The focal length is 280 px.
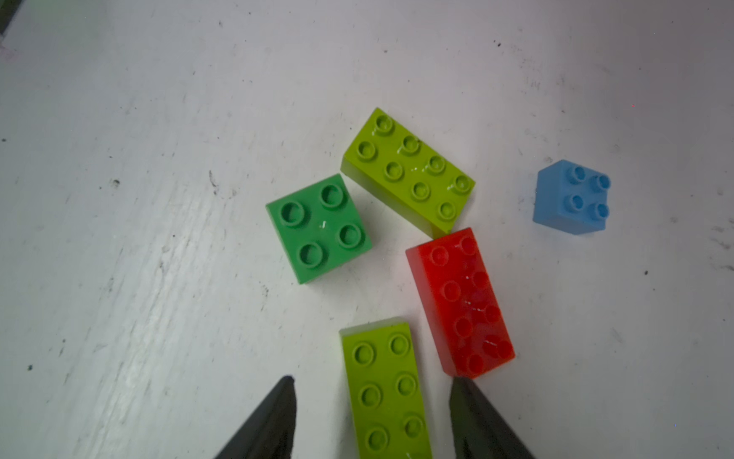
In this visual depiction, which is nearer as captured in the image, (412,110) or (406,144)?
(406,144)

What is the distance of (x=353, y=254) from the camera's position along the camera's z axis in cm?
11.1

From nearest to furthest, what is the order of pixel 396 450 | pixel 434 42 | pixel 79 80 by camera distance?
pixel 396 450 → pixel 79 80 → pixel 434 42

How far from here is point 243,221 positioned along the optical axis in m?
0.143

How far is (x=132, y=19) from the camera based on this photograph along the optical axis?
150 mm

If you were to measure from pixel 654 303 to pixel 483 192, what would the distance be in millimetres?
133

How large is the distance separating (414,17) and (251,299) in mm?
186

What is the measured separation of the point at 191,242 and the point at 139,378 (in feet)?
0.192

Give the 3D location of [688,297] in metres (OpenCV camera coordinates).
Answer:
(0.215, 0.043, 0.186)

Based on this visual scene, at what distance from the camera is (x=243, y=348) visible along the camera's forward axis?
13.4cm

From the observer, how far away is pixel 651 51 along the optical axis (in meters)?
0.218

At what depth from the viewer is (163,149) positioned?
0.466ft

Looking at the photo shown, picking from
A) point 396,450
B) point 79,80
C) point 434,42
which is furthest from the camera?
point 434,42

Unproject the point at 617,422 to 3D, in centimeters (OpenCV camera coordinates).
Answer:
(14.6, 10.5, 16.2)

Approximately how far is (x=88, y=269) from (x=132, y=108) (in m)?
0.075

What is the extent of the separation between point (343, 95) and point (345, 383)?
14.5 centimetres

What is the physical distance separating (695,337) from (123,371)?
327 mm

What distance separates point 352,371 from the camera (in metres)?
0.122

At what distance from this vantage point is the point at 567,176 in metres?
0.160

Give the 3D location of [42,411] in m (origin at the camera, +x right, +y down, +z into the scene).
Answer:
(-0.133, 0.069, 0.117)

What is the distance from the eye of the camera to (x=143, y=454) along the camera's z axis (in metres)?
0.120

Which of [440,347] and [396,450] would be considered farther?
[440,347]

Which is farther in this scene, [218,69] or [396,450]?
[218,69]
